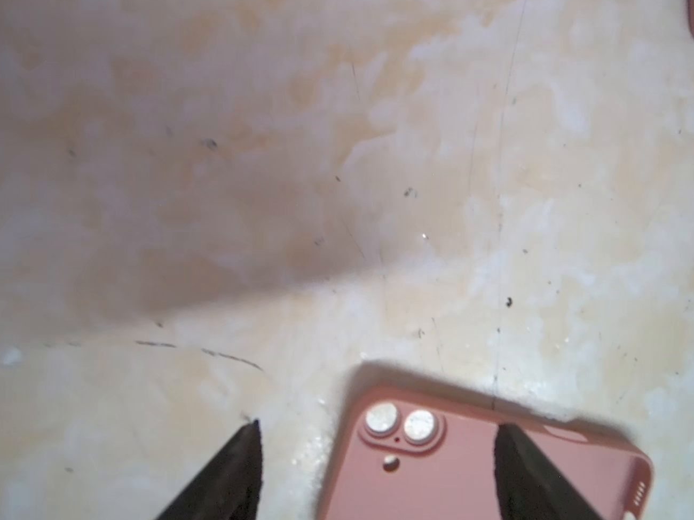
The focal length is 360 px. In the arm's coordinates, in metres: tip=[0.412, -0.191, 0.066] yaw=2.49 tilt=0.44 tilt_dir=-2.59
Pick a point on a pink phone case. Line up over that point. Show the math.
Pink phone case: pixel (409, 505)
Spot straight below the gripper: (353, 363)
Offset right in the picture ≈ 0.024 m
Offset up in the picture ≈ -0.063 m
Picture right, in the arm's axes = (cos(yaw), sin(yaw)) = (cos(2.49), sin(2.49)) = (-0.795, 0.606)
Picture up, in the arm's axes = (-sin(yaw), cos(yaw)) = (-0.606, -0.795)
Move = offset right × picture right + offset up × picture up = 0.024 × (-0.795, 0.606) + (-0.063) × (-0.606, -0.795) = (0.019, 0.065) m
Target = tip + move = (0.412, -0.191) + (0.019, 0.065) = (0.431, -0.126) m
Length of the move = √(0.019² + 0.065²) = 0.068 m
Already lined up (within 0.02 m)? 0.068 ≥ 0.02, so no
